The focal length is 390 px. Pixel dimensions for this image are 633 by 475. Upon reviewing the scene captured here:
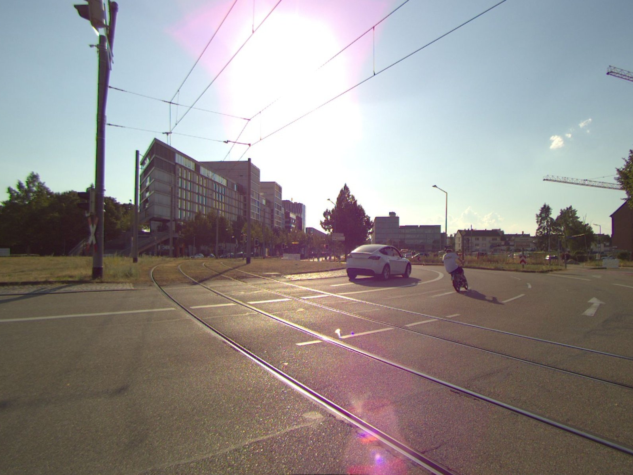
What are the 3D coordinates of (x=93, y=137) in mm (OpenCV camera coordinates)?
(-8061, -3458, 14349)

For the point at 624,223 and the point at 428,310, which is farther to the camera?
the point at 624,223

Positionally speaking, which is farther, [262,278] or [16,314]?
[262,278]

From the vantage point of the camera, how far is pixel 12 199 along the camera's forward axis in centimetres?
5997

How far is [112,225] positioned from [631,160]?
2823 inches

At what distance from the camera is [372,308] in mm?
8976

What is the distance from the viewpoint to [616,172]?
26.4 meters

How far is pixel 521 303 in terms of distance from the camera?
33.9ft

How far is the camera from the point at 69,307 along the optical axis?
8.51m

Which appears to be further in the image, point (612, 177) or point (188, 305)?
point (612, 177)

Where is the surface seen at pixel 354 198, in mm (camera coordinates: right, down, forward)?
(7824, -7707, 78934)

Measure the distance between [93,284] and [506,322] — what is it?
37.8 ft

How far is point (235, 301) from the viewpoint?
971 centimetres

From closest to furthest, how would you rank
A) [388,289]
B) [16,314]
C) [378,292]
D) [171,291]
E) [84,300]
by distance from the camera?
[16,314]
[84,300]
[171,291]
[378,292]
[388,289]

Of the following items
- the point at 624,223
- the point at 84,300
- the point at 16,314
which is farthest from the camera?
the point at 624,223

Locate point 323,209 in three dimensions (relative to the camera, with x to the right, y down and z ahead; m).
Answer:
(1.37, -5.56, 79.95)

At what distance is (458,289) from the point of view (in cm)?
1341

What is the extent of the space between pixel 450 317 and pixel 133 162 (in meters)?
29.6

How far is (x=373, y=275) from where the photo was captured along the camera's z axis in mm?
17130

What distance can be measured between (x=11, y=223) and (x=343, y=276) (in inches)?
2684

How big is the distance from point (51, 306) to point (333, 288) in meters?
7.64

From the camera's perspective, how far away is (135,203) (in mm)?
31341

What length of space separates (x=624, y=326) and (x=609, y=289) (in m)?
9.00
